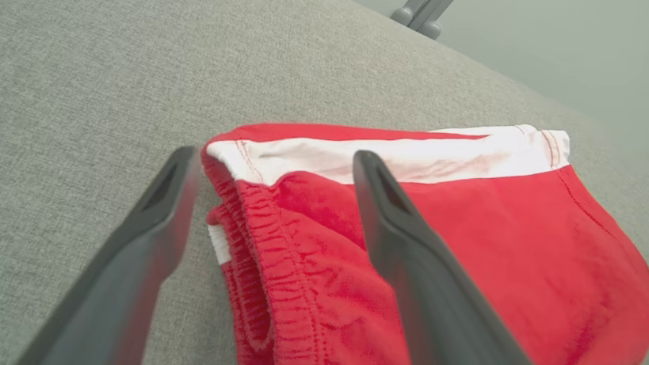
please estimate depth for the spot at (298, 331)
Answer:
139 millimeters
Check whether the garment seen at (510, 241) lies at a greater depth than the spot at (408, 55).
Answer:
no
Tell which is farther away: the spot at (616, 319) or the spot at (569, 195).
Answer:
the spot at (569, 195)
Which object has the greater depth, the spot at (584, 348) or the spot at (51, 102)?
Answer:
the spot at (584, 348)
